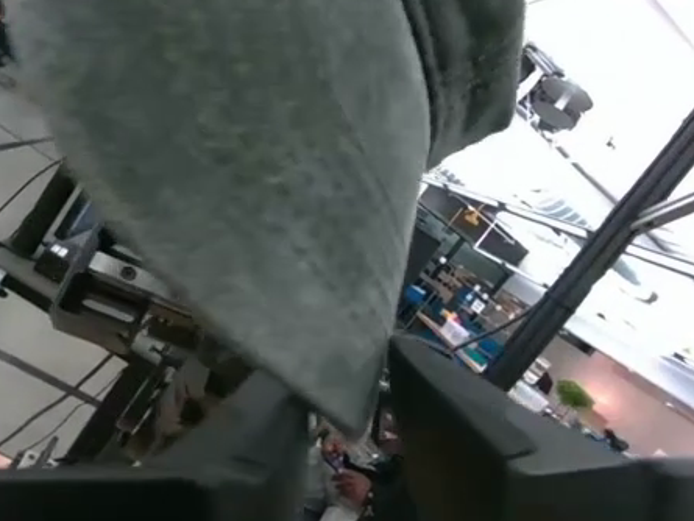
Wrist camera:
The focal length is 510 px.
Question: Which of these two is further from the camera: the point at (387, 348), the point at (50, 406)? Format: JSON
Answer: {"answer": "point at (50, 406)"}

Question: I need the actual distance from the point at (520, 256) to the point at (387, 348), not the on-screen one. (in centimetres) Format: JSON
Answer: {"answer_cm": 460}

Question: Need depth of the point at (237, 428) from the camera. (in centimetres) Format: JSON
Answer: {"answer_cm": 7}

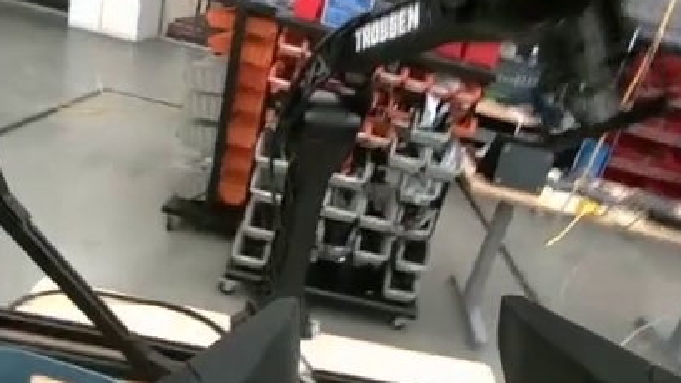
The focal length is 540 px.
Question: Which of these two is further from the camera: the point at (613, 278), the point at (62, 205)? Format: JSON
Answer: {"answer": "point at (613, 278)"}

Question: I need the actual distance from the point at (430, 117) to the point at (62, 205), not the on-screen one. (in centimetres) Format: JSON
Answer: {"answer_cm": 195}

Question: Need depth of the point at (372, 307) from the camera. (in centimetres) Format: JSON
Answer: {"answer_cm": 245}

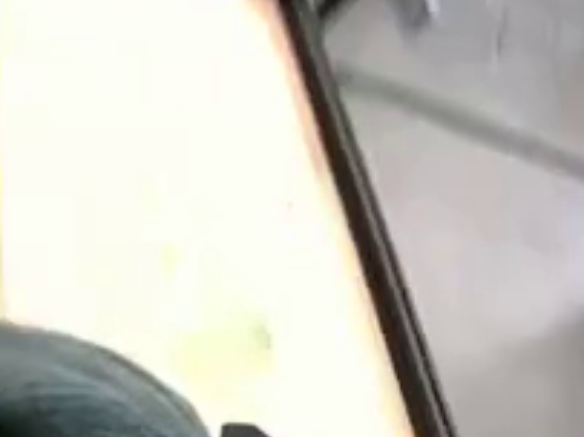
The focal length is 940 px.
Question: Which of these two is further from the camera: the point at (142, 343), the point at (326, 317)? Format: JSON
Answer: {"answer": "point at (326, 317)"}

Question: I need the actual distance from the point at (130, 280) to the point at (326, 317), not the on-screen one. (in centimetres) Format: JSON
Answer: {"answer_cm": 16}

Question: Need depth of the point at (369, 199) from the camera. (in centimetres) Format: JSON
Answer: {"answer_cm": 75}

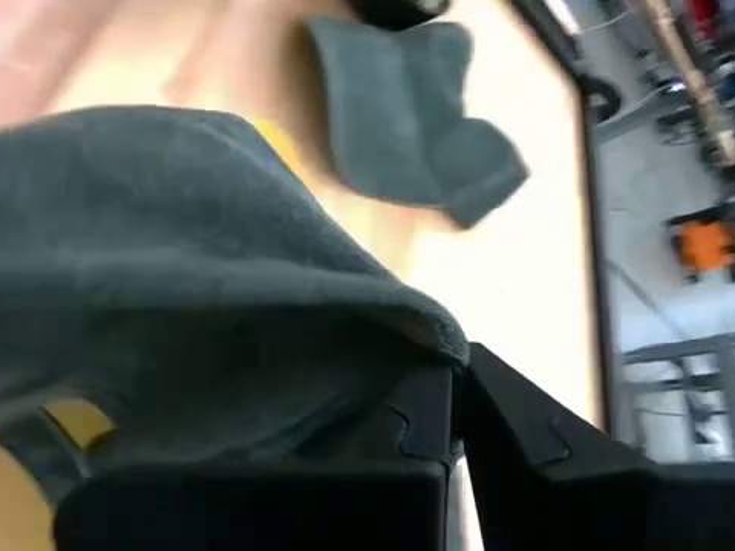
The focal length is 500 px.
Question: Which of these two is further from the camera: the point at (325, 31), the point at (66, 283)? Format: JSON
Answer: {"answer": "point at (325, 31)"}

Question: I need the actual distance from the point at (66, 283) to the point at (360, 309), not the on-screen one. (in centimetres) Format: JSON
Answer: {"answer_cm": 7}

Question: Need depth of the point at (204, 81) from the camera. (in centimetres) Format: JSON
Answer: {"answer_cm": 30}

